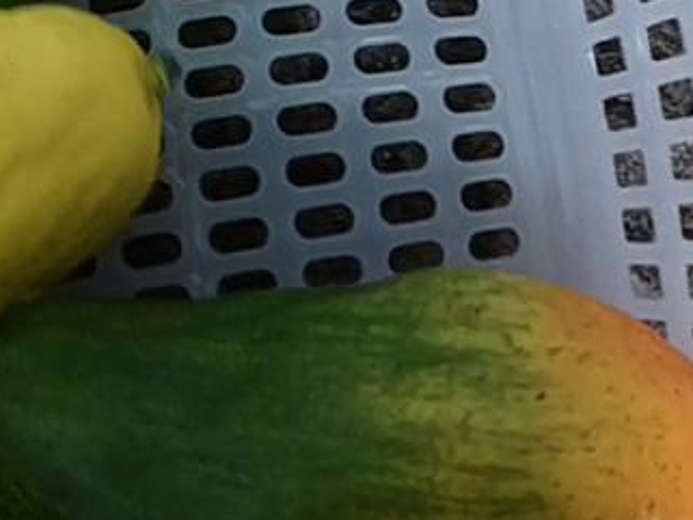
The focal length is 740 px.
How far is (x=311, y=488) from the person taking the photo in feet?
0.277

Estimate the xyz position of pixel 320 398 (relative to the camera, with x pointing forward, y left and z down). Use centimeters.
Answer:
(8.7, 0.3, 1.6)

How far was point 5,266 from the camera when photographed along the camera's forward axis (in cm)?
9.5

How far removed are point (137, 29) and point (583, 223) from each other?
0.093m

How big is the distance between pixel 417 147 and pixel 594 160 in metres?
0.034

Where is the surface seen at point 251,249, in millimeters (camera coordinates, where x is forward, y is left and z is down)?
(133, 17, -2)

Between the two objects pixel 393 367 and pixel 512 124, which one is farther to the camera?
pixel 512 124

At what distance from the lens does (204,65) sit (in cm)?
13.0

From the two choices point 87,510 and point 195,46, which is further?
point 195,46

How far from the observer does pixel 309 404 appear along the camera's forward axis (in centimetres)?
8.7

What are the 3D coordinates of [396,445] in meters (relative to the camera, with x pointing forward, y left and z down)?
(0.085, -0.006, 0.022)

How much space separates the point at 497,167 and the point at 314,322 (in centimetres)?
6.3

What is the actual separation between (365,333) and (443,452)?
17mm

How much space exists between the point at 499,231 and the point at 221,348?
7.1 cm

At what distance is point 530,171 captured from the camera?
0.465ft

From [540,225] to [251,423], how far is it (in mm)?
80

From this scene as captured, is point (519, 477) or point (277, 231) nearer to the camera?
point (519, 477)

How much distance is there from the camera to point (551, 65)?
0.138 metres

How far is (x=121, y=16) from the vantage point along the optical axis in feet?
0.414

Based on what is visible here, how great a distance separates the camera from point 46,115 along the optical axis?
0.092 meters

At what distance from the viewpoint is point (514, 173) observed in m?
0.141
